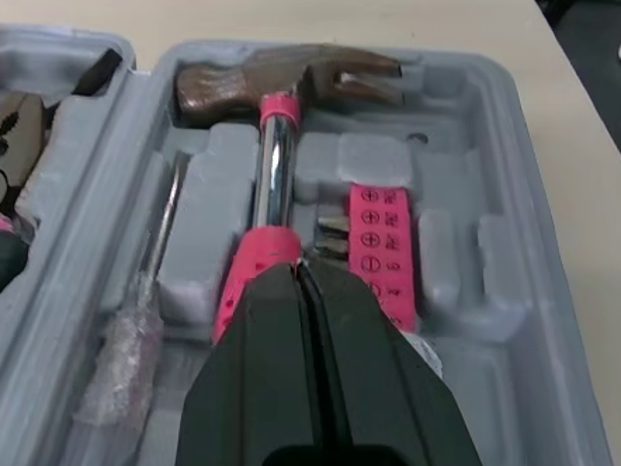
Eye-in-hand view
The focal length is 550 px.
From where the picture was taken, the surface at (160, 316) is about five inches away.
Comparing how far the surface at (329, 437) and the surface at (502, 452) are from the camera, the farther is the surface at (502, 452).
Looking through the camera, the surface at (217, 55) is about eight inches away.
